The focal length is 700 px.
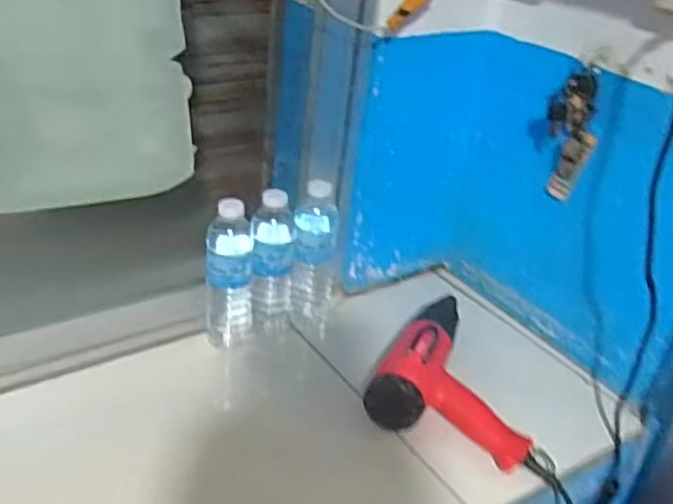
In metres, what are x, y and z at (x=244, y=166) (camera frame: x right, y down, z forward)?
(-0.159, -0.147, 1.194)

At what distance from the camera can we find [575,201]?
929 mm

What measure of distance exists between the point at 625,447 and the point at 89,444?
66.4 centimetres

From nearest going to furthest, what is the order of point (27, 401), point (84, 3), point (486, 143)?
point (84, 3) < point (27, 401) < point (486, 143)

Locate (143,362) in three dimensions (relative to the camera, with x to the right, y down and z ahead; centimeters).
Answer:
(-25.3, 14.5, 90.6)

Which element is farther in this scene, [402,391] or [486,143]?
[486,143]

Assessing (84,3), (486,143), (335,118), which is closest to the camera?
(84,3)

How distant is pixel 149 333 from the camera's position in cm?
92.4

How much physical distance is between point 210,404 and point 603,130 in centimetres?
60.3

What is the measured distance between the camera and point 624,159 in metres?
0.86

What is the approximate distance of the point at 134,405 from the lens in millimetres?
836

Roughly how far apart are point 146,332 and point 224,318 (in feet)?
0.35

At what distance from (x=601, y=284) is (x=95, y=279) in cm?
65.8

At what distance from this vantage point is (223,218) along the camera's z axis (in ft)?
2.76

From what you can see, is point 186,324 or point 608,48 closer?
point 608,48

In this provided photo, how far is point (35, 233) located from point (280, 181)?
446 mm

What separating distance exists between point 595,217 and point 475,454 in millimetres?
348

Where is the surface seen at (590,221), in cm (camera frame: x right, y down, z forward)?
(33.1, -4.0, 92.0)

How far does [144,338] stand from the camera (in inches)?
36.26

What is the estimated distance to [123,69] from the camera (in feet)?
2.40

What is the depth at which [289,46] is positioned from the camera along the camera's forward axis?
1.07 meters

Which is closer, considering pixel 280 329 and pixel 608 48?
pixel 608 48

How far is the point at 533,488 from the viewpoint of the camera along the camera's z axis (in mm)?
785
